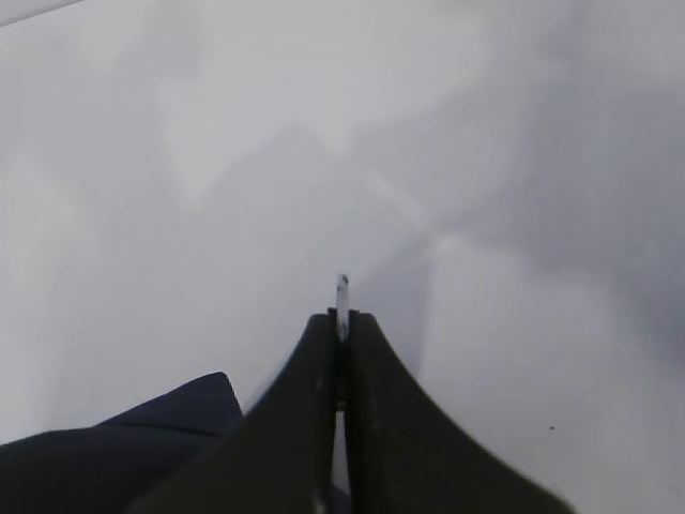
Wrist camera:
**Estimate the camera's range to pixel (x=450, y=410). Round it.**
about 10 inches

**How far does pixel (x=456, y=460) sit from pixel (x=450, y=410)? Round it.**
about 8 inches

**I want to know how far pixel (x=582, y=35) is from pixel (x=314, y=490). Round it.**
about 11 inches

**In this picture, how far from the camera is pixel (x=463, y=324)? Round it.**
about 10 inches

**Give the depth of pixel (x=468, y=266) relative to the camera. Round it.**
about 10 inches

**Okay, pixel (x=280, y=139) versus pixel (x=582, y=35): which one's closer to the camera?**
pixel (x=582, y=35)

**What is the depth value of pixel (x=314, y=490)? Round it.**
about 2 inches

